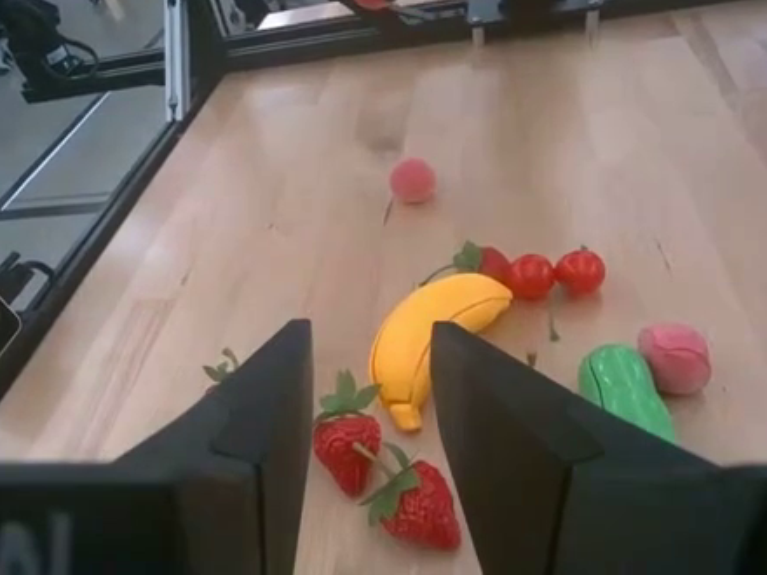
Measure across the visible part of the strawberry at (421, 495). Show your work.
True size ≈ 3.1 cm
Edges: (400, 537), (435, 469)
Size in pixels = √((435 − 400)² + (537 − 469)²) = 76 px
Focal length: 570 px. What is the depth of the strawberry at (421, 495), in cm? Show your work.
Distance = focal length × true size ÷ size in pixels = 570 × 3.1 ÷ 76 = 23.2 cm
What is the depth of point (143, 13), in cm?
353.4
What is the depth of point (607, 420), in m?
0.067
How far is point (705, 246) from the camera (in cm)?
32.3
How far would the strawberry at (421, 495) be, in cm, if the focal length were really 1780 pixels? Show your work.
Distance = focal length × true size ÷ size in pixels = 1780 × 3.1 ÷ 76 = 72.6 cm
